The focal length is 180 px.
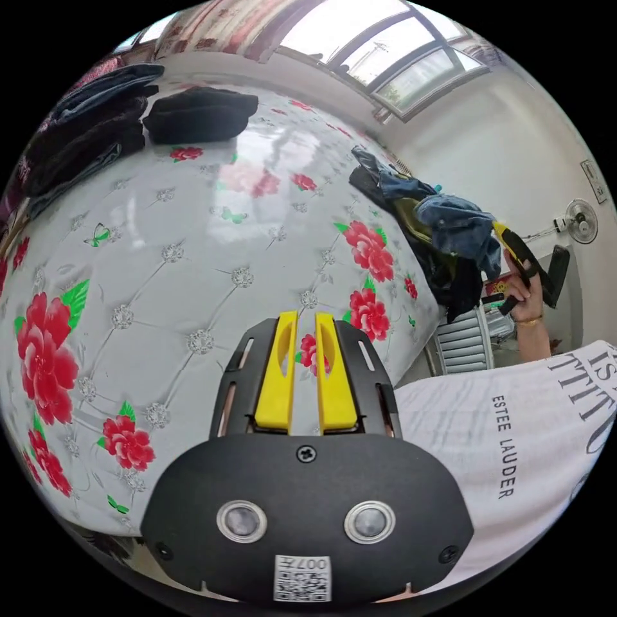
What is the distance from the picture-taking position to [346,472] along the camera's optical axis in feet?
0.133

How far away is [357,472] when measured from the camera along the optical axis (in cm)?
4.0

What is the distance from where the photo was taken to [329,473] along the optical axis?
0.041m

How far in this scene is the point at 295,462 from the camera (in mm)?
43

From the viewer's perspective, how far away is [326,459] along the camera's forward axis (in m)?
0.044

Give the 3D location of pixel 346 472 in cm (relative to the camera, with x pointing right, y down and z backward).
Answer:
(1.1, 4.8, -4.1)

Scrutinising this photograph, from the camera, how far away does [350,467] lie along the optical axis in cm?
4.2

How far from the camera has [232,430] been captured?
0.056 m

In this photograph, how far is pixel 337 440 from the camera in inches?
1.95

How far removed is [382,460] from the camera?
43 millimetres
